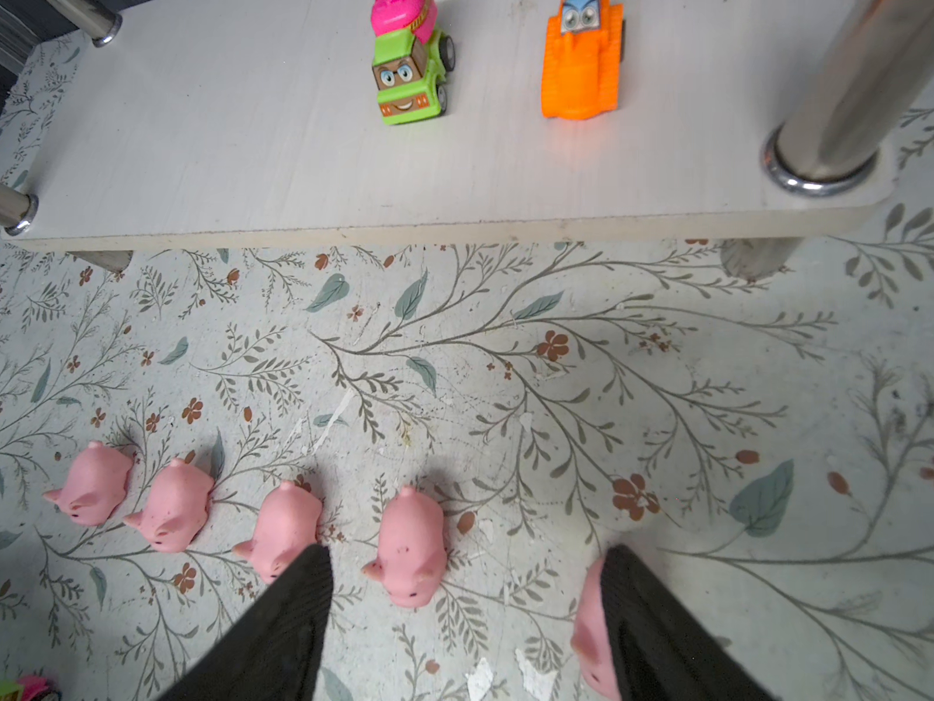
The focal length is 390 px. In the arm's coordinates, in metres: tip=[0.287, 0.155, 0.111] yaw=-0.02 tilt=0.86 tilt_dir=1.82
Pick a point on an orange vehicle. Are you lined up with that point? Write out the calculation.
Orange vehicle: at (586, 27)
Where the gripper would land, going straight down: (528, 531)
Offset right in the image: about 0.047 m
Offset up in the image: about 0.162 m
Image right, in the arm's axes = (cos(yaw), sin(yaw)) = (cos(-0.02), sin(-0.02)) = (1.000, -0.020)
Image up, in the arm's axes = (-sin(yaw), cos(yaw)) = (0.020, 1.000)
Move = offset right * image right + offset up * image up = 0.047 * (1.000, -0.020) + 0.162 * (0.020, 1.000) = (0.050, 0.161) m
New position = tip + move = (0.287, 0.155) + (0.050, 0.161) = (0.337, 0.316) m
Distance to move = sqrt(0.050^2 + 0.161^2) = 0.169 m
Lined up (within 0.02 m)? 0.169 >= 0.02, so no
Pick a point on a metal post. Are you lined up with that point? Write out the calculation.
Metal post: at (14, 215)
Where the gripper would land, going straight down: (528, 531)
Offset right in the image: about -0.329 m
Offset up in the image: about 0.186 m
Image right, in the arm's axes = (cos(yaw), sin(yaw)) = (cos(-0.02), sin(-0.02)) = (1.000, -0.020)
Image up, in the arm's axes = (-sin(yaw), cos(yaw)) = (0.020, 1.000)
Move = offset right * image right + offset up * image up = -0.329 * (1.000, -0.020) + 0.186 * (0.020, 1.000) = (-0.325, 0.193) m
New position = tip + move = (0.287, 0.155) + (-0.325, 0.193) = (-0.038, 0.348) m
Distance to move = sqrt((-0.325)^2 + 0.193^2) = 0.378 m
Lined up (within 0.02 m)? 0.378 >= 0.02, so no
